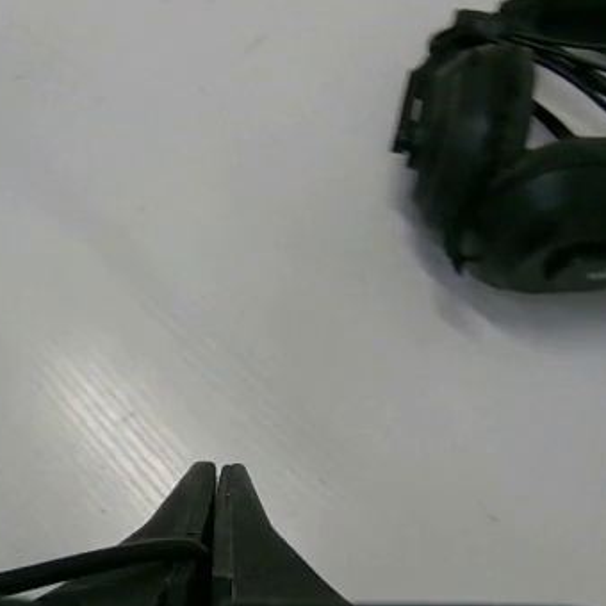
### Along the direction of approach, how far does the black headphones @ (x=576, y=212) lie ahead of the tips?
14.4 cm.

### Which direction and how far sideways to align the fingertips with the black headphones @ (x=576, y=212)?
Right by 13.2 cm.

